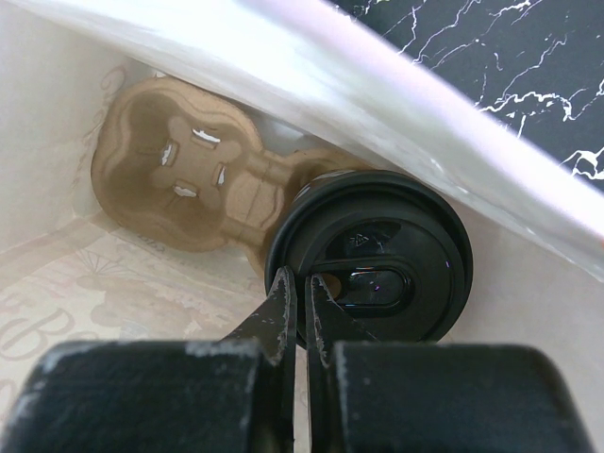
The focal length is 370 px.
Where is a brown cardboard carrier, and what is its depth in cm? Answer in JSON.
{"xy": [170, 179], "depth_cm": 28.4}
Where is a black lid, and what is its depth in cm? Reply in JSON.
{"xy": [396, 245], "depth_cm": 14.7}
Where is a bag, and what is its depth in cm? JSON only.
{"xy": [58, 113], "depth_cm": 19.1}
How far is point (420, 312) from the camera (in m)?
0.151
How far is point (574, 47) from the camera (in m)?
0.269
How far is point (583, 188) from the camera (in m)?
0.295
